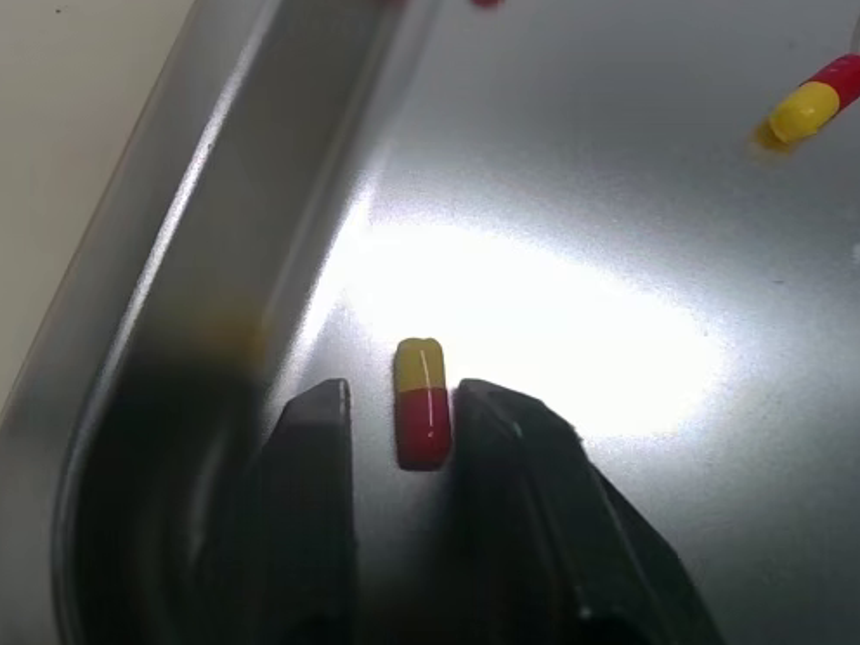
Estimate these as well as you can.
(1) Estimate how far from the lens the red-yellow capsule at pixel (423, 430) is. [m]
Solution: 0.102 meters
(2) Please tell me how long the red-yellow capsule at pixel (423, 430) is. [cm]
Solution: 2.0 centimeters
